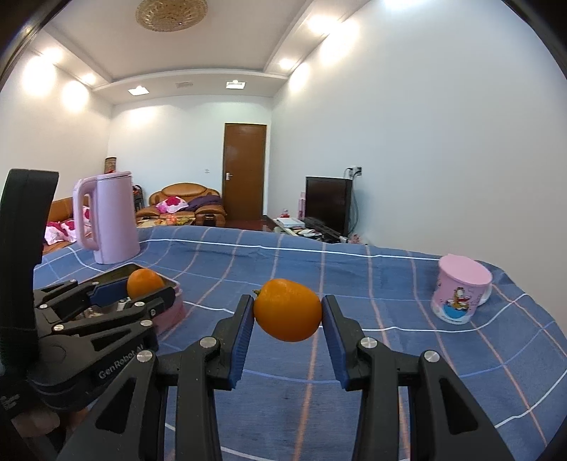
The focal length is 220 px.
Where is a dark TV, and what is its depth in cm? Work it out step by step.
Location: (327, 195)
Edges: (326, 227), (329, 177)
Span in pixels = sqrt((329 - 326)**2 + (227 - 177)**2) = 50 px
Real span ~ 43.2 cm
Distance = focal length * real span / span in pixels = 220 * 43.2 / 50 = 190.1 cm
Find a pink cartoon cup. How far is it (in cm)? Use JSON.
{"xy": [463, 281], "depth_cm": 23.1}
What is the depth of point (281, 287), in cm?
11.5
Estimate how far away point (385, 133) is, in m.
1.265
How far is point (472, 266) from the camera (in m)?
0.262
